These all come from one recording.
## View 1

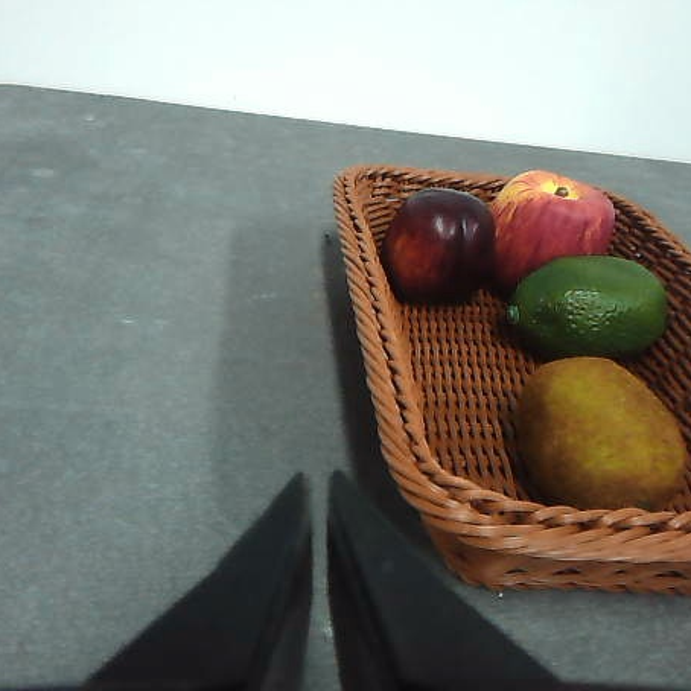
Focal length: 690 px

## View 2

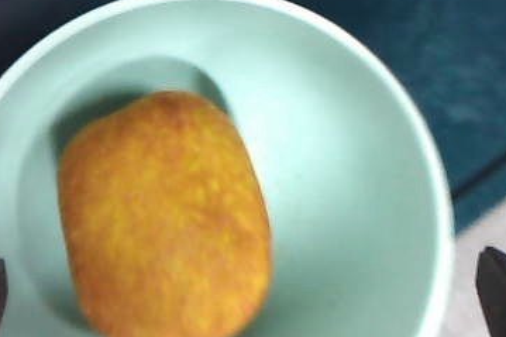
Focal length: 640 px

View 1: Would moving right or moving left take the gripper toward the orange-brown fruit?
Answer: right
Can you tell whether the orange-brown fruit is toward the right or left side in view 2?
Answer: left
